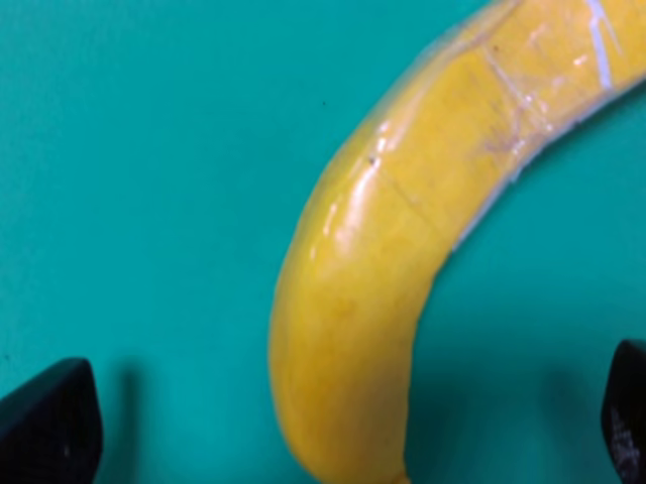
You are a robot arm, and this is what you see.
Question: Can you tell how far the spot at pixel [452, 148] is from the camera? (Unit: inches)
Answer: 4.7 inches

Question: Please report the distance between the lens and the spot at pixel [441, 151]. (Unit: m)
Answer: 0.118 meters

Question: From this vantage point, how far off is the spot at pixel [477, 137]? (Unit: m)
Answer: 0.120 meters

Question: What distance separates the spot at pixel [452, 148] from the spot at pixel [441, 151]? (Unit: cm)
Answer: 0.2 centimeters

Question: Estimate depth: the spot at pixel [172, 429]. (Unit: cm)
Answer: 13.2 centimeters

